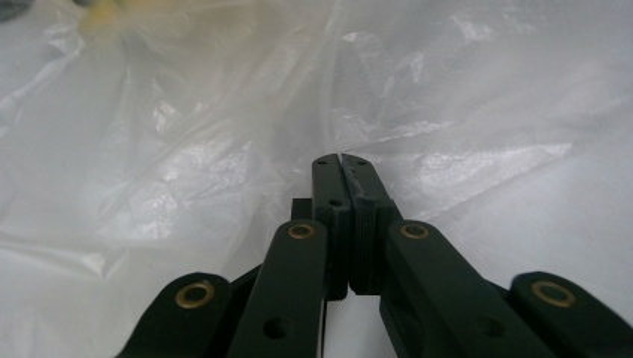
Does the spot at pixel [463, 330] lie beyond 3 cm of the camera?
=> yes
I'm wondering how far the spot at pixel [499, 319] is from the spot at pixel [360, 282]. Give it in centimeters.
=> around 3.9 cm
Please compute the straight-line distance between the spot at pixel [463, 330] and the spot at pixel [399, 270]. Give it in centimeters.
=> around 2.2 cm
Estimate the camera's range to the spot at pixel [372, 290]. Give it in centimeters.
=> around 8.6 cm
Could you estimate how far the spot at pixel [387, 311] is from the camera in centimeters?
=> around 8.1 cm
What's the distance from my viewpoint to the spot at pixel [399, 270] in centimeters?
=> around 7.0 cm
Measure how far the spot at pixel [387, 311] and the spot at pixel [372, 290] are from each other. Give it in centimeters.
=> around 0.7 cm
